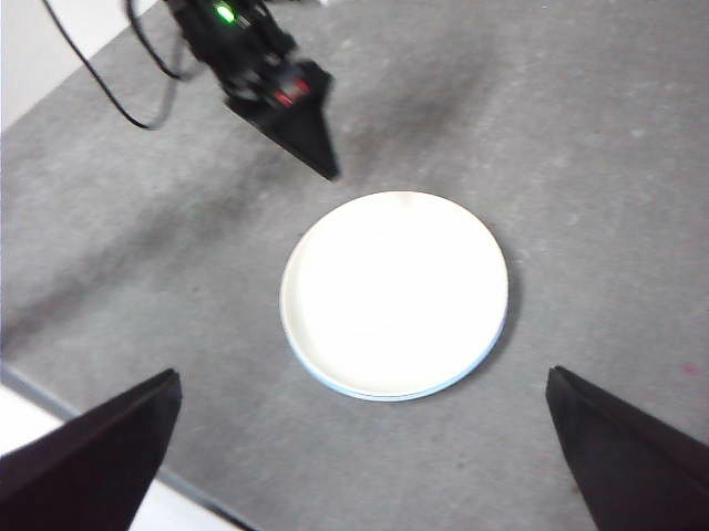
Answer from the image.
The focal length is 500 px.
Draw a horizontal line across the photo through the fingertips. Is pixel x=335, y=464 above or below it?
Below.
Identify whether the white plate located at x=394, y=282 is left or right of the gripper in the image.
Right.
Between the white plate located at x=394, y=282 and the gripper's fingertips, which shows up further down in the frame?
The gripper's fingertips.
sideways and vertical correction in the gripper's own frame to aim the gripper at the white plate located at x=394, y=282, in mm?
Right 30 mm; down 117 mm.
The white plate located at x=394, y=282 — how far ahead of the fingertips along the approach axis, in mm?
334 mm.
